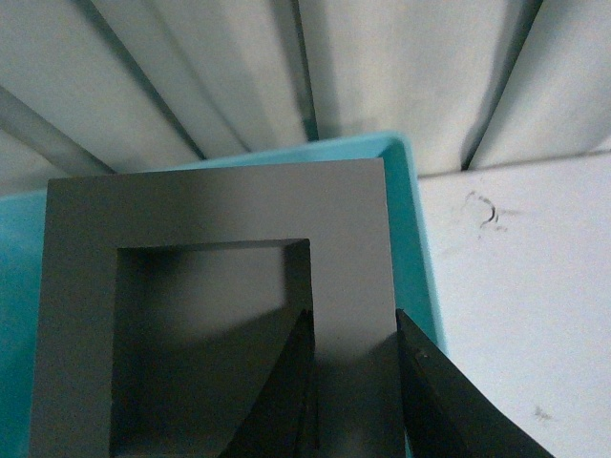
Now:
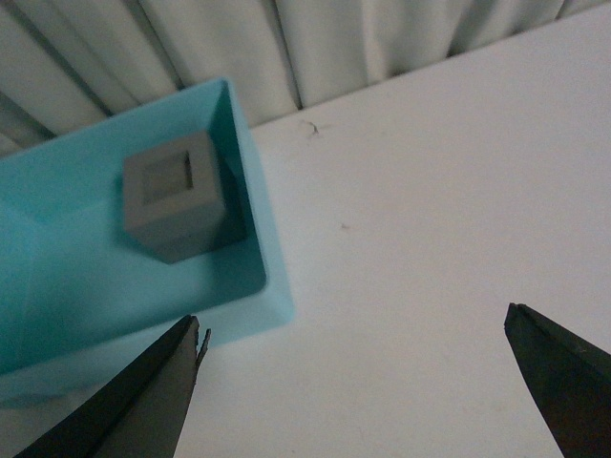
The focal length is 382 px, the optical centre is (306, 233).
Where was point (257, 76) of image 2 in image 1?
[433, 125]
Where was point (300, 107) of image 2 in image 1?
[465, 166]
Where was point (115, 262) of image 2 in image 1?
hidden
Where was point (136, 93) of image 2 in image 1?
[243, 131]
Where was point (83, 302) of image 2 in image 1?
hidden
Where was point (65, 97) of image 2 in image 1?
[132, 122]
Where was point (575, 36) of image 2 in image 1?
out of view
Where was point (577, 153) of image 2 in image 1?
out of view
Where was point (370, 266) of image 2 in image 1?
out of view
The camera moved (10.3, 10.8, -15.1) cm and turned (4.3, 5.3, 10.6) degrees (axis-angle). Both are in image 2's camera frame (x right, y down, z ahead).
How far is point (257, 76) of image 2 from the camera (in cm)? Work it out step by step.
Same point in image 1: (433, 125)
Lens distortion: small
Without the rotation = (433, 125) rotated by (-4.3, -5.3, -10.6) degrees = (375, 140)
Disparity in x = 375 - 257 = 118 px
Pixels from centre = 375 - 306 = 69 px
Depth = (focal length × move right - pixels from centre × move ahead) / disparity = (382 × 10.3 - 69 × (-15.1)) / 118 = (3934.6 - (-1041.9)) / 118 = 4976.5 / 118 = 42.2 cm
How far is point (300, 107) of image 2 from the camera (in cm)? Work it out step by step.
Same point in image 1: (465, 166)
Lens distortion: small
Without the rotation = (465, 166) rotated by (-4.3, -5.3, -10.6) degrees = (412, 173)
Disparity in x = 412 - 300 = 112 px
Pixels from centre = 412 - 306 = 106 px
Depth = (focal length × move right - pixels from centre × move ahead) / disparity = (382 × 10.3 - 106 × (-15.1)) / 112 = (3934.6 - (-1600.6)) / 112 = 5535.2 / 112 = 49.4 cm
